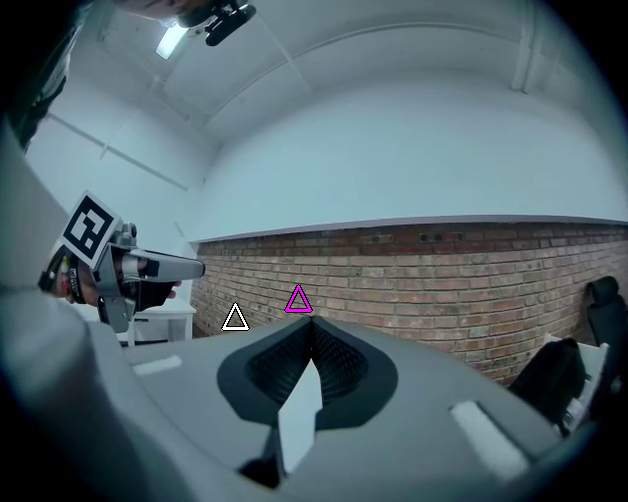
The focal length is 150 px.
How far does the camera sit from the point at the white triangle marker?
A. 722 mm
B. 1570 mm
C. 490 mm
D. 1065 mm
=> D
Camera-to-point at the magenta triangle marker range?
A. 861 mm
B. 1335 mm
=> A
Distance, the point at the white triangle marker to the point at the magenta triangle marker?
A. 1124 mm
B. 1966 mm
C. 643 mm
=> C
